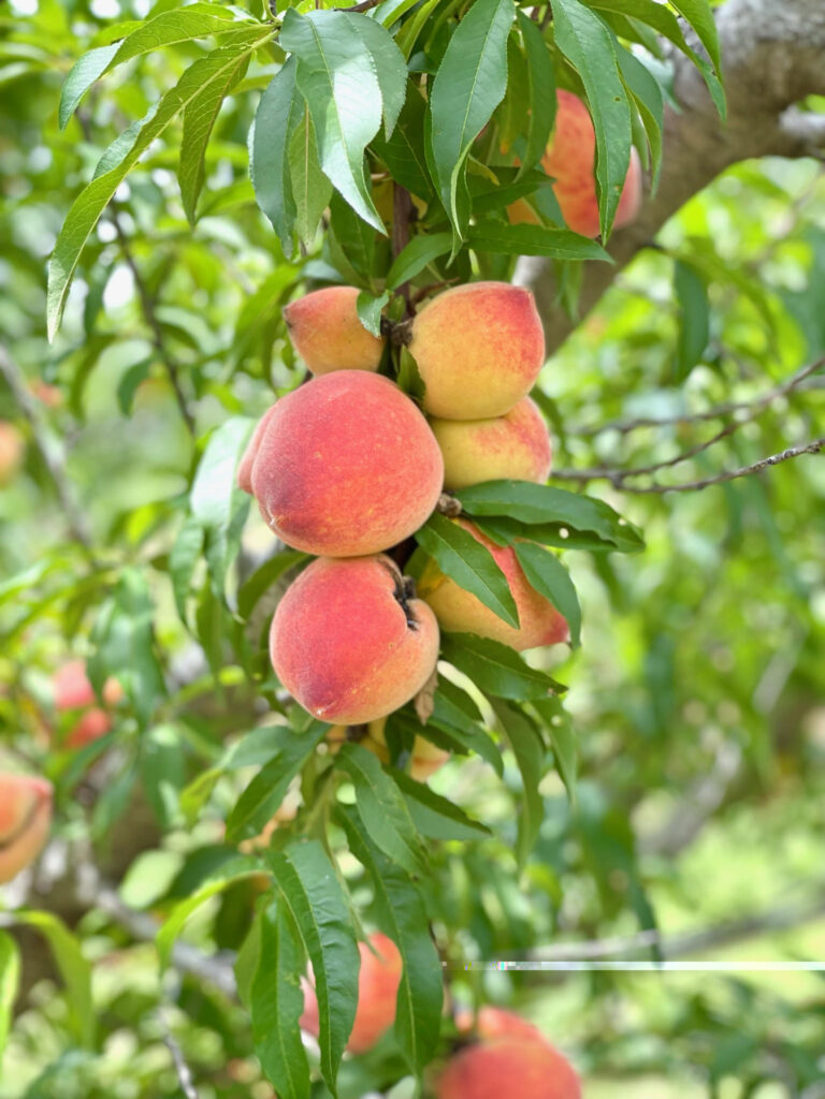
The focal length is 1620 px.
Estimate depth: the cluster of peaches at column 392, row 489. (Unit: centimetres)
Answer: 54.1
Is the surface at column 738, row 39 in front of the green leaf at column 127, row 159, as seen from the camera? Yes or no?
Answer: no
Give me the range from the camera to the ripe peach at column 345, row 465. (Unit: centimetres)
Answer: 54.1
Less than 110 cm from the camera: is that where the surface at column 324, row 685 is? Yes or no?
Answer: yes
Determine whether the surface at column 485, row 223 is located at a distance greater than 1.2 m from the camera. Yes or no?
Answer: no
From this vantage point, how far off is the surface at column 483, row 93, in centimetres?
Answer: 49.2
